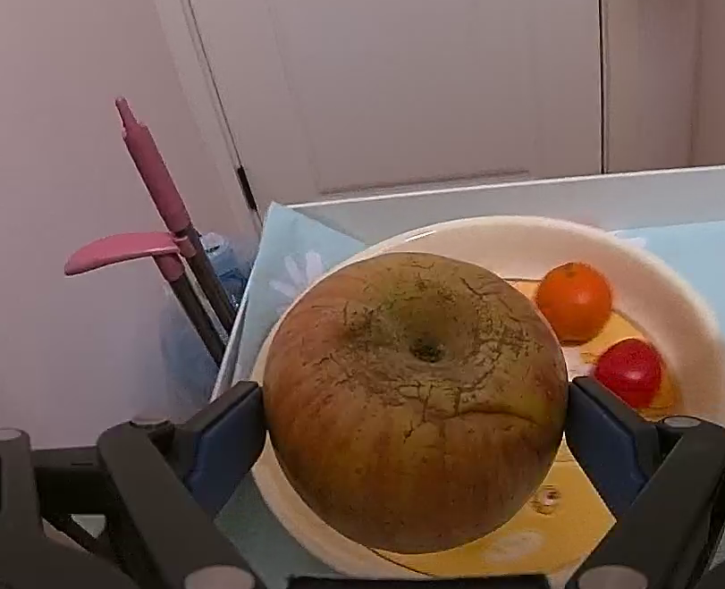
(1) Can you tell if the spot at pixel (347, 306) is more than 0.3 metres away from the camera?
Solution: no
